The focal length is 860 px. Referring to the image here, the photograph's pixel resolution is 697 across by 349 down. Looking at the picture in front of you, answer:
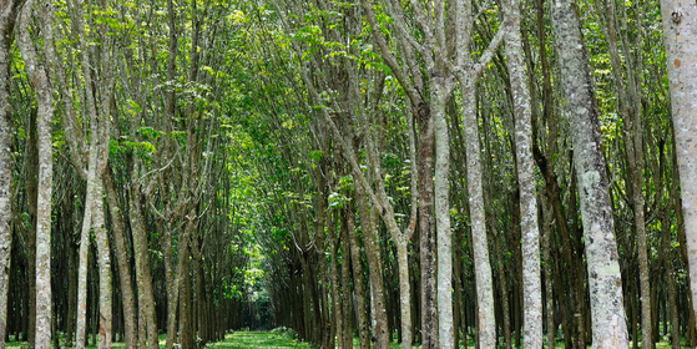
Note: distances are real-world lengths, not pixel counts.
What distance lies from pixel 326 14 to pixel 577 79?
734 centimetres

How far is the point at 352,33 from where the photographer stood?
62.9 ft

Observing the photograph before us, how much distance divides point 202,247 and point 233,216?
36.3 feet

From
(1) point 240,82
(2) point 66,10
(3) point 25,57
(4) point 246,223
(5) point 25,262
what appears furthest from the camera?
(4) point 246,223

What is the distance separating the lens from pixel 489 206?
26.7 m

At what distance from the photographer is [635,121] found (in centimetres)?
1867

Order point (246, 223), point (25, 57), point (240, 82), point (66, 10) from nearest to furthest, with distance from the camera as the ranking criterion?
1. point (25, 57)
2. point (66, 10)
3. point (240, 82)
4. point (246, 223)

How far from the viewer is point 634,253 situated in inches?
1106

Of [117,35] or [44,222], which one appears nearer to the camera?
[44,222]

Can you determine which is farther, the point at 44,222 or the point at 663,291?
the point at 663,291

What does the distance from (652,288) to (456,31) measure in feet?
54.8

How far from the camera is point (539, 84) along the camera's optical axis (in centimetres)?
2288

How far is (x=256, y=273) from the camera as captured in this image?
209 feet

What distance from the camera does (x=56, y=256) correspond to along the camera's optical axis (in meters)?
39.1

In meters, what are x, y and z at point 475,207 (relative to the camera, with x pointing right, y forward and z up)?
(1.80, 12.42, -0.47)

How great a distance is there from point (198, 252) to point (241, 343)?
1709 cm

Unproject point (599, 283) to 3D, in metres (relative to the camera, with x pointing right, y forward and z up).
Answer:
(2.42, 8.56, -1.06)

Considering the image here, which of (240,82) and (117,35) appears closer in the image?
(117,35)

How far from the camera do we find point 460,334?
48247 millimetres

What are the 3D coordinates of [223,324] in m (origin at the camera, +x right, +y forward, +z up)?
(-8.01, 54.49, -9.64)

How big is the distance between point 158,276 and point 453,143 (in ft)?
97.6

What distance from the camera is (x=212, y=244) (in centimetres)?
3938

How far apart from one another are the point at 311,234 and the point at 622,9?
18.4 meters
